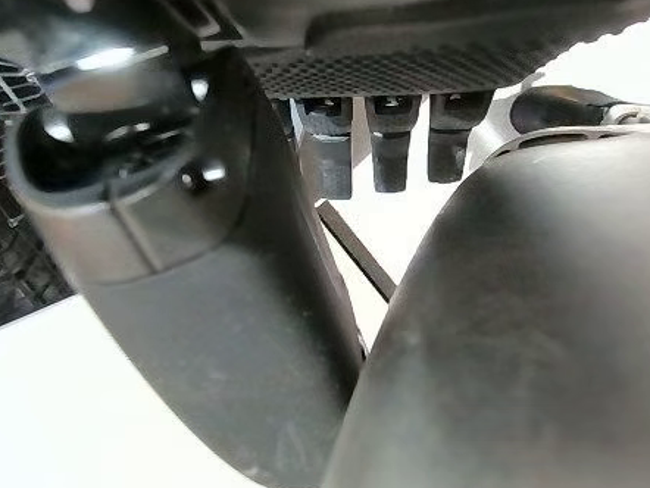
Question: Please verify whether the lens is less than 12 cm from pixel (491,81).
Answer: Yep

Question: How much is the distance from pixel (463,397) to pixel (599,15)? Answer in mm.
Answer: Approximately 53 mm.

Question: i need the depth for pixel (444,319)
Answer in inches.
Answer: It's 3.0 in away.

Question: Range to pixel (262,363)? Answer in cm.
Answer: Looks like 6.4 cm.

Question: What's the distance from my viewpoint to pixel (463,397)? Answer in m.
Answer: Approximately 0.062 m.

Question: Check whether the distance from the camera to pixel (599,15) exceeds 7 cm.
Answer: Nope

